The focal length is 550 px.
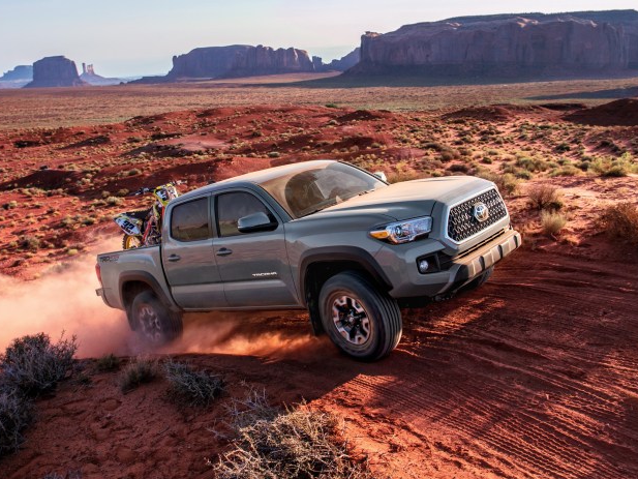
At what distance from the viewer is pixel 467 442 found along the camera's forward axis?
149 inches

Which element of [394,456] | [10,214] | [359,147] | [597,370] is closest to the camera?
[394,456]

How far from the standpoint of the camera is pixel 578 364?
4596 millimetres

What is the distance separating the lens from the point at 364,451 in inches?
147

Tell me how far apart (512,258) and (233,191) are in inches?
157

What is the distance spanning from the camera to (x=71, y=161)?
35.0 metres

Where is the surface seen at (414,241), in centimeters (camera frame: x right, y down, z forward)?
(82, 2, 471)

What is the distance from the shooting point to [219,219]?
589 cm

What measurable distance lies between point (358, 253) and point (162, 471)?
2.31 meters

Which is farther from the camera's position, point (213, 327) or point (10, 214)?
point (10, 214)

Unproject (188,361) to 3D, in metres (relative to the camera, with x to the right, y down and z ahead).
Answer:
(-1.43, 1.33, 5.99)

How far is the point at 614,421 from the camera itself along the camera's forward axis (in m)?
3.81

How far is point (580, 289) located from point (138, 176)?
833 inches

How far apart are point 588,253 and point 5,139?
52.9 meters

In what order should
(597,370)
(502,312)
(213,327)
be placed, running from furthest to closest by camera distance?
(213,327) → (502,312) → (597,370)

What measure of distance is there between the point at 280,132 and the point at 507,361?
38985 millimetres

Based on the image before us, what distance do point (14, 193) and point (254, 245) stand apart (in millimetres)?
22708

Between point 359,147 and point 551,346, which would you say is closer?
point 551,346

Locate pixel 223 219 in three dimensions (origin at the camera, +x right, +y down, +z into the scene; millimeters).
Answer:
(-1018, -210, 5860)

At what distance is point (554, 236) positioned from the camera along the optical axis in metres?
8.01

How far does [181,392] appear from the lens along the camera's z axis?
504 cm

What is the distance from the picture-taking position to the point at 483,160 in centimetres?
2097
